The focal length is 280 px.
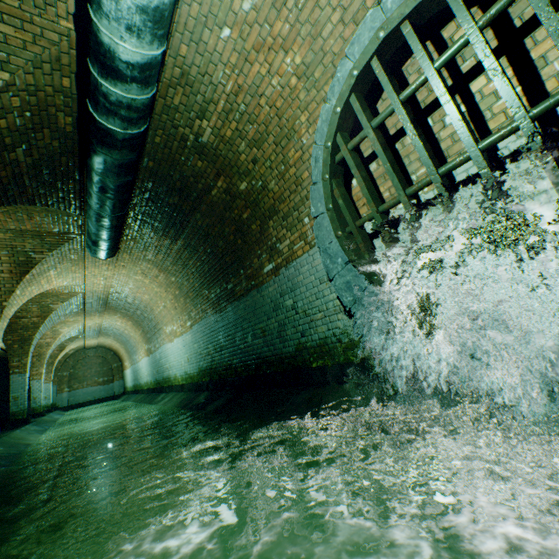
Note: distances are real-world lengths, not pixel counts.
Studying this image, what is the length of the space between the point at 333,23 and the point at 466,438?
392 centimetres

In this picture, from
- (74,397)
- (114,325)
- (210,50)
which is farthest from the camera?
(74,397)

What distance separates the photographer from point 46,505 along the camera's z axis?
106 inches

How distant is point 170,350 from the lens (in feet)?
35.9

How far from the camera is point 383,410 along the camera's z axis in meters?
2.62

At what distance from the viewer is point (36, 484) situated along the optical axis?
10.8ft

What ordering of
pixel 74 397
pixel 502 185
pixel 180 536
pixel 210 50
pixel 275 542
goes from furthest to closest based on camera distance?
pixel 74 397, pixel 210 50, pixel 502 185, pixel 180 536, pixel 275 542

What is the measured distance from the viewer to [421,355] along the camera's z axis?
99.7 inches

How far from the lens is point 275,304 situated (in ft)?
16.2

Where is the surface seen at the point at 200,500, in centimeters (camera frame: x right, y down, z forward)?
(-64, 180, 228)

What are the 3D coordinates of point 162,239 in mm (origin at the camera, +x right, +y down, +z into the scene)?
(-3090, -1053, 7406)

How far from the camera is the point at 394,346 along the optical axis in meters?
2.75

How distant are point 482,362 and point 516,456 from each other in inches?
28.5

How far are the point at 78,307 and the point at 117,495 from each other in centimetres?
1206

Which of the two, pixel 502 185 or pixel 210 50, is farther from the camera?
pixel 210 50

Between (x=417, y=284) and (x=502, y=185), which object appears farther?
(x=417, y=284)

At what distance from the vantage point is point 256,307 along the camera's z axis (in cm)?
548

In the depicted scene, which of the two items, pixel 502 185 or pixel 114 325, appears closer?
pixel 502 185

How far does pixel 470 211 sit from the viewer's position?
8.01 feet

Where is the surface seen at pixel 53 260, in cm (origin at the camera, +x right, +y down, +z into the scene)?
(-605, -50, 748)

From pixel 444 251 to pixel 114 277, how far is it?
34.7 ft

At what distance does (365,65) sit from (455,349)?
2547 millimetres

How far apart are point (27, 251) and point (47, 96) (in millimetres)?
4801
